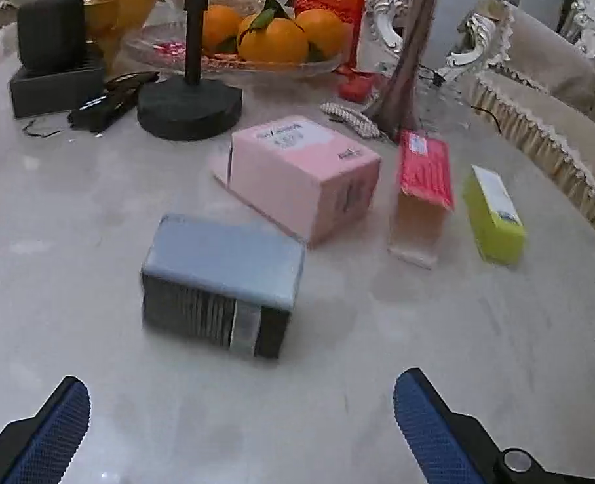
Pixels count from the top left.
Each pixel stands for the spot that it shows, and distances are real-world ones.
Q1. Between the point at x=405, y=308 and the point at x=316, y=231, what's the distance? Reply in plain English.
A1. The vector from the point at x=405, y=308 to the point at x=316, y=231 has a length of 6.8 cm.

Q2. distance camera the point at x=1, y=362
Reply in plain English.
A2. Relative to the camera, the point at x=1, y=362 sits at a depth of 14.0 cm.

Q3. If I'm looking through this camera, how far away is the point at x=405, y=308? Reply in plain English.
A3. The camera's distance to the point at x=405, y=308 comes out to 21.8 cm.

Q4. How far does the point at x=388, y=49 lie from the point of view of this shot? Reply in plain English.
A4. Looking through the camera, the point at x=388, y=49 is about 116.9 cm away.

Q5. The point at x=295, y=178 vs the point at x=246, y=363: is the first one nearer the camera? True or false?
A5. false

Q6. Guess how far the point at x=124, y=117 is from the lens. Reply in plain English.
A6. The point at x=124, y=117 sits 35.0 cm from the camera.

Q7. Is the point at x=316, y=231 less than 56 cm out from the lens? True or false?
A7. true

